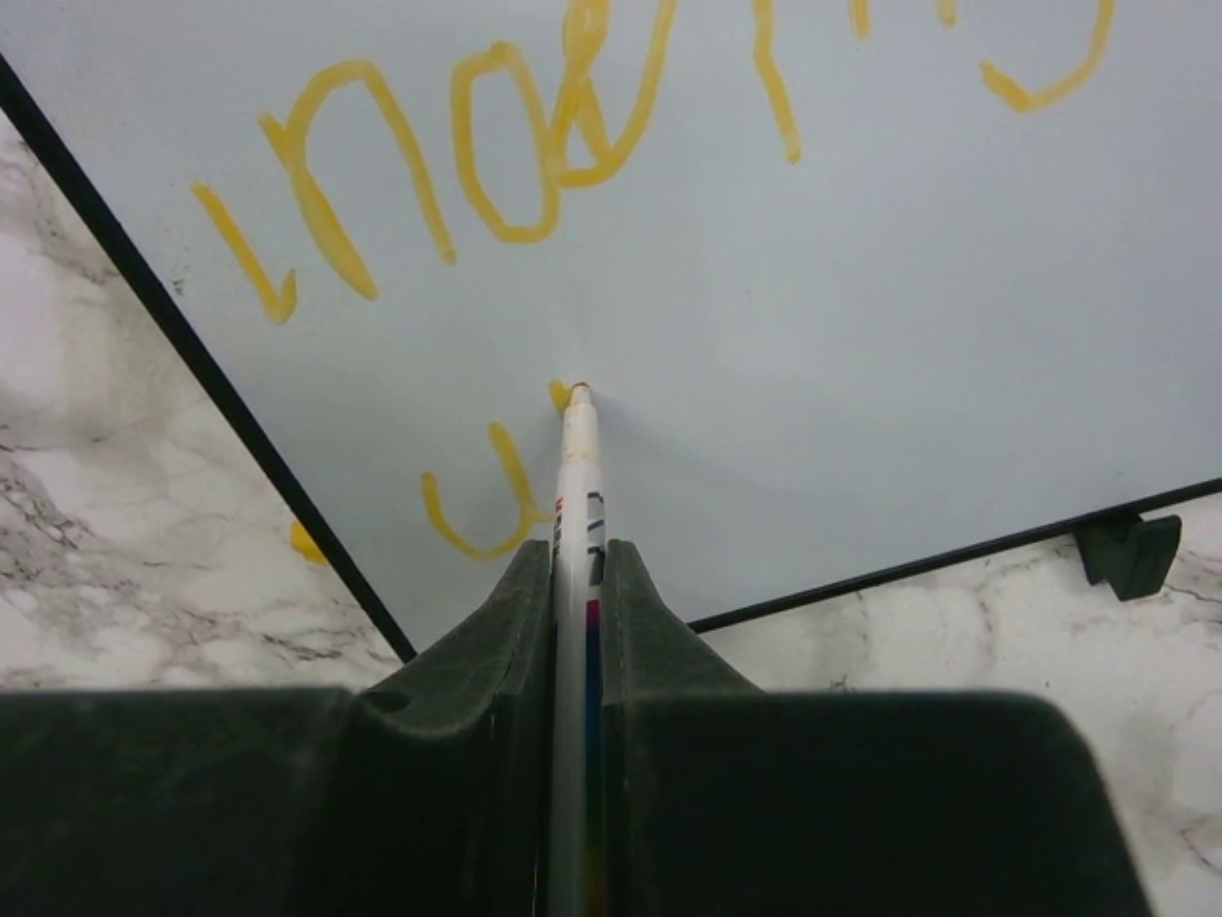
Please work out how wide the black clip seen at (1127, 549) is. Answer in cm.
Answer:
2.9 cm.
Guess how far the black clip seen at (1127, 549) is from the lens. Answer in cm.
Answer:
22.2 cm.
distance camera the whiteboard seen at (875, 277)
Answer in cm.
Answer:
17.4 cm.
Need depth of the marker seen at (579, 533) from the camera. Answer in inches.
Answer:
5.6 in.
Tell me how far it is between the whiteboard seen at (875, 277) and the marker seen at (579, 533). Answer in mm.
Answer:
94 mm.
